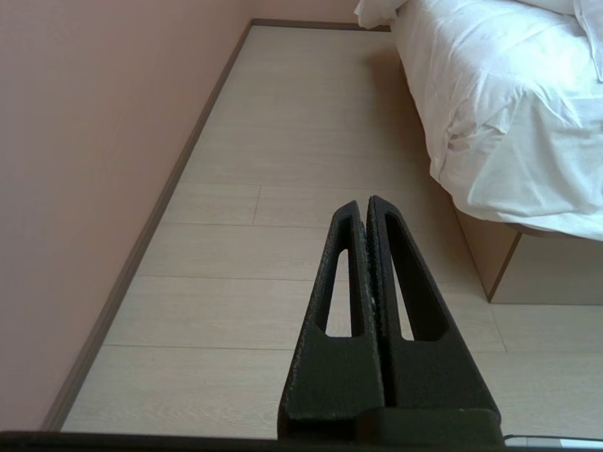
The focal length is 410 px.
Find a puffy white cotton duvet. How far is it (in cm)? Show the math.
Pixel: (575, 156)
Opposite edges: (542, 228), (580, 27)
Apparent size = sqrt((580 - 542)**2 + (228 - 27)**2) = 205 px
Actual size ~ 36.1 cm
Depth = focal length * actual size / apparent size = 410 * 36.1 / 205 = 72.2 cm
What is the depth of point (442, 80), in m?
0.798
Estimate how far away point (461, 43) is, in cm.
75.8
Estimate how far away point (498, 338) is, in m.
0.907
